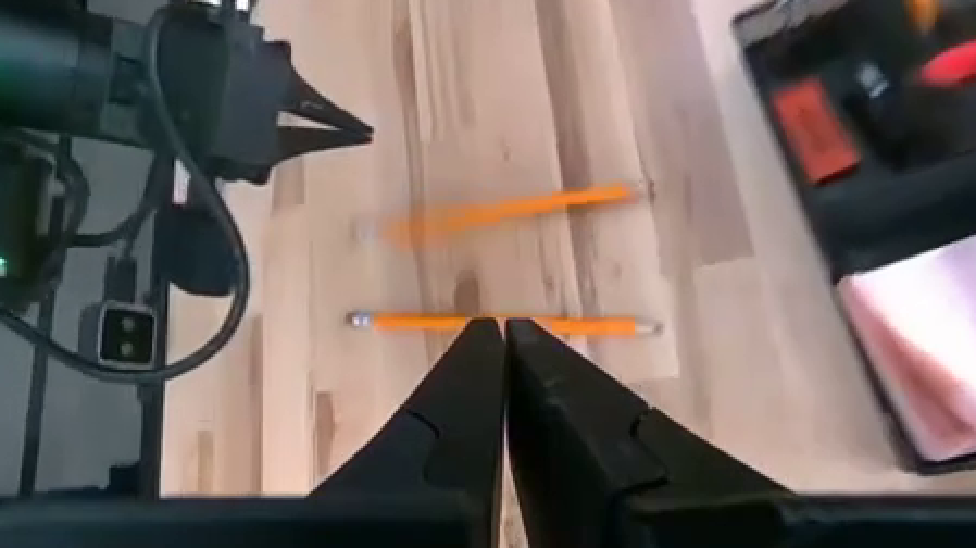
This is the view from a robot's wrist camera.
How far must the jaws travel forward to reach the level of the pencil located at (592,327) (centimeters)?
21.9
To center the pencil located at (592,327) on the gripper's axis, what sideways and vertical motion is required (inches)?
right by 2.5, then down by 4.7
